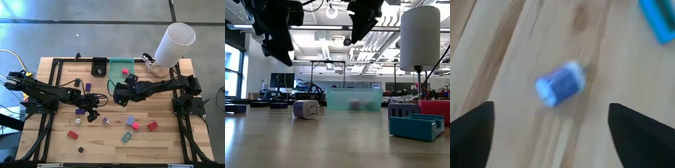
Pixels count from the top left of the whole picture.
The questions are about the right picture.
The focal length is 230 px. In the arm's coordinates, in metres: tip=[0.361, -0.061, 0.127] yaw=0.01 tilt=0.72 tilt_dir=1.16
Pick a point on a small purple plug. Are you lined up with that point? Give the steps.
Small purple plug: at (560, 83)
Spot straight below the gripper: (502, 130)
Offset right in the image ≈ 0.044 m
Offset up in the image ≈ 0.041 m
Image right, in the arm's axes = (cos(yaw), sin(yaw)) = (cos(0.01), sin(0.01)) = (1.000, 0.010)
Image up, in the arm's axes = (-sin(yaw), cos(yaw)) = (-0.010, 1.000)
Move = offset right * image right + offset up * image up = 0.044 * (1.000, 0.010) + 0.041 * (-0.010, 1.000) = (0.044, 0.041) m
Goal = tip + move = (0.361, -0.061) + (0.044, 0.041) = (0.405, -0.020) m
Length of the move = sqrt(0.044^2 + 0.041^2) = 0.060 m
Lined up (within 0.02 m)? 0.060 >= 0.02, so no
